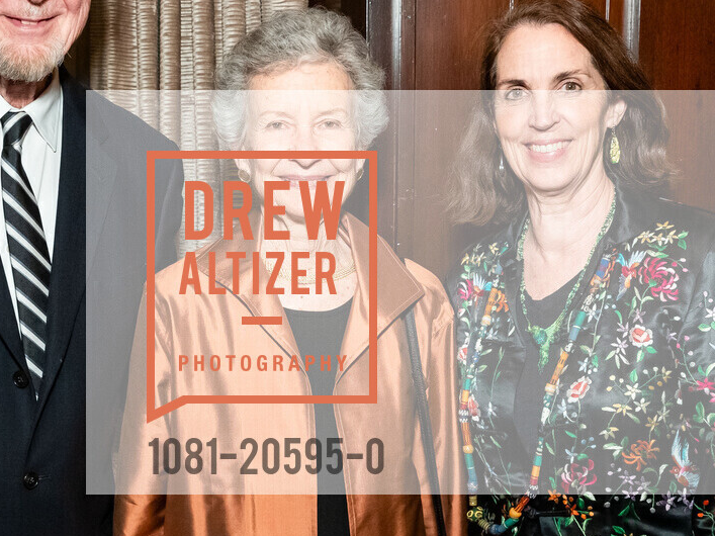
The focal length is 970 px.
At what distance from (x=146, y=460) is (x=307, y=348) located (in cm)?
28

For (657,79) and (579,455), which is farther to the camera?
(657,79)

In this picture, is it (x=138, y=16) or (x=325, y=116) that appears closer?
(x=325, y=116)

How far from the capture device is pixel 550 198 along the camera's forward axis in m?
1.48

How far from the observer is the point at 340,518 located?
135 cm

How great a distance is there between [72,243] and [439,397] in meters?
0.58

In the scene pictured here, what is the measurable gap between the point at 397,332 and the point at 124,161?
1.58 ft

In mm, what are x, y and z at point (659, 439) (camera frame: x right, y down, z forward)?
(413, 237, 1381)

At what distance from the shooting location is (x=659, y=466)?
4.53ft

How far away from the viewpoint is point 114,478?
1.36 meters

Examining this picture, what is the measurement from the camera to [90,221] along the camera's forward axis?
4.35 feet

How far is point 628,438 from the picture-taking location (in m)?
1.38

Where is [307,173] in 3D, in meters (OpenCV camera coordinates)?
(-0.07, -0.13, 1.36)

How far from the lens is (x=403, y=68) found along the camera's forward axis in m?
1.92

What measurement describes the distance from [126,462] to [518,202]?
2.47ft

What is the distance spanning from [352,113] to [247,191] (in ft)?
0.63

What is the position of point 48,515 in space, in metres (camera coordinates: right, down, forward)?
(-0.42, 0.34, 1.28)

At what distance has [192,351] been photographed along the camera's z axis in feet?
4.46

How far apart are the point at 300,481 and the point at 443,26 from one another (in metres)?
1.00

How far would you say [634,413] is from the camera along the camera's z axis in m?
1.39
